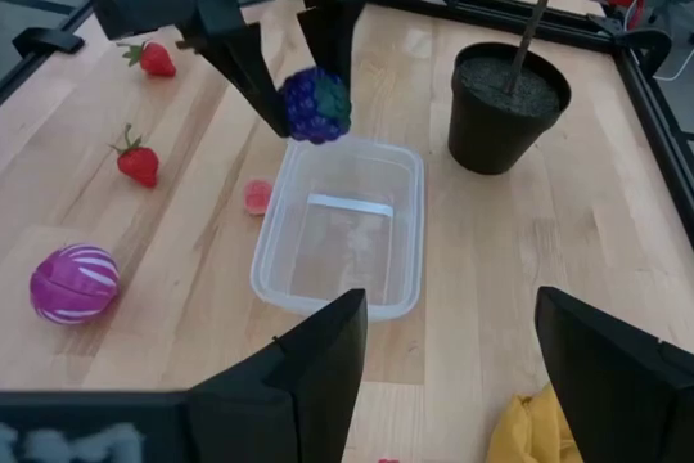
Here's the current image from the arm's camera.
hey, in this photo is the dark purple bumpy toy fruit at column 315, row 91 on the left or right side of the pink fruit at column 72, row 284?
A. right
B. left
A
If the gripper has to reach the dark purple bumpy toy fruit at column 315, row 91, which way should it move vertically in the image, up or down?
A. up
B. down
A
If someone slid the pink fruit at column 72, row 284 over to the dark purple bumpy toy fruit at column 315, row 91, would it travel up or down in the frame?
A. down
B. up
B
